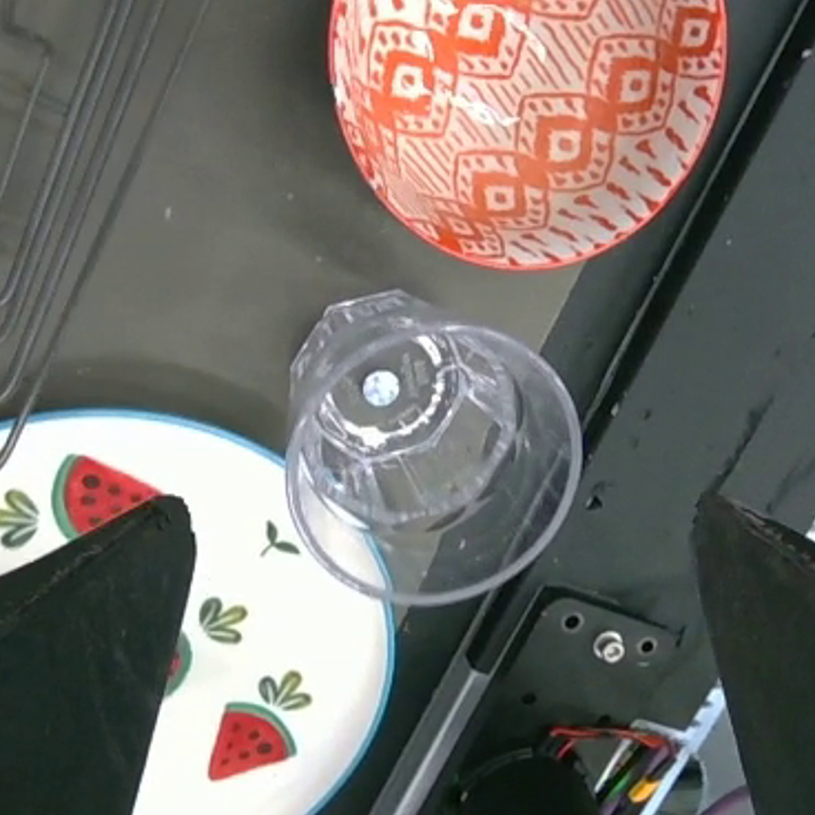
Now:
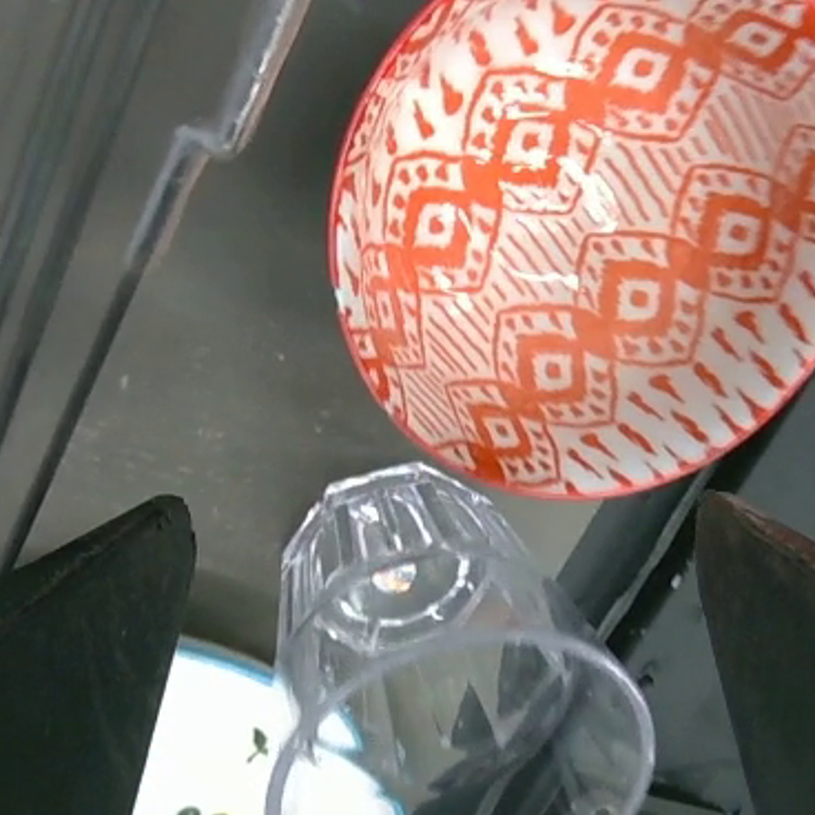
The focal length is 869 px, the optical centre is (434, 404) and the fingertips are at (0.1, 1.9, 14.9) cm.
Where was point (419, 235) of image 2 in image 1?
[395, 88]
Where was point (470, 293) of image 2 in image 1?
[434, 137]
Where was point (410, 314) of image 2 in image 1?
[389, 143]
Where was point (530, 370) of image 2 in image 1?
[482, 196]
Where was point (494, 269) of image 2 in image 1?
[453, 120]
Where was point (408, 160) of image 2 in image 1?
[385, 26]
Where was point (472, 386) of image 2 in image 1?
[437, 200]
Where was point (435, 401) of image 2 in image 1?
[409, 196]
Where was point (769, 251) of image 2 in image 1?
[657, 93]
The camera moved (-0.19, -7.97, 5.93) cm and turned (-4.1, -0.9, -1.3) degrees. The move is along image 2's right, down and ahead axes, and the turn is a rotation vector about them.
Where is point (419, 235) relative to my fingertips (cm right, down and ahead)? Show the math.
Same point in image 1: (395, 88)
Lens distortion: small
Corrected for the turn = (395, 88) rotated by (4.1, 0.9, 1.3) degrees = (416, 15)
Parallax in y = 15 - 235 = -220 px
Pixels from centre = 15 - 404 = -389 px
Depth = (focal length * move down - pixels from centre * move ahead) / parallax = (869 * (-7.97) - (-389) * 5.93) / (-220) = (-6925.93 - (-2306.77)) / (-220) = -4619.16 / (-220) = 21.0 cm
Right of the camera = (x - centre x) * depth / focal length = (419 - 434) * 21.0 / 869 = -0.4 cm
Down from the camera = (y - centre y) * depth / focal length = (235 - 404) * 21.0 / 869 = -4.1 cm
Offset = (right, down, depth) - fingertips = (-0.4, -4.1, 21.0) - (0.1, 1.9, 14.9) = (-0.5, -6.0, 6.1) cm
Would the fingertips close on that exact spot? no
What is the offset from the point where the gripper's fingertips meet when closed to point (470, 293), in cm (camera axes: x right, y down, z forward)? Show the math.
Same point in image 1: (434, 137)
Lens distortion: small
Corrected for the turn = (434, 137) rotated by (4.1, 0.9, 1.3) degrees = (455, 67)
Parallax in y = 67 - 293 = -226 px
Pixels from centre = 67 - 404 = -337 px
Depth = (focal length * move down - pixels from centre * move ahead) / parallax = (869 * (-7.97) - (-337) * 5.93) / (-226) = (-6925.93 - (-1998.41)) / (-226) = -4927.52 / (-226) = 21.8 cm
Right of the camera = (x - centre x) * depth / focal length = (470 - 434) * 21.8 / 869 = 0.9 cm
Down from the camera = (y - centre y) * depth / focal length = (293 - 404) * 21.8 / 869 = -2.8 cm
Offset = (right, down, depth) - fingertips = (0.9, -2.8, 21.8) - (0.1, 1.9, 14.9) = (0.8, -4.7, 6.9) cm
Would the fingertips close on that exact spot? no
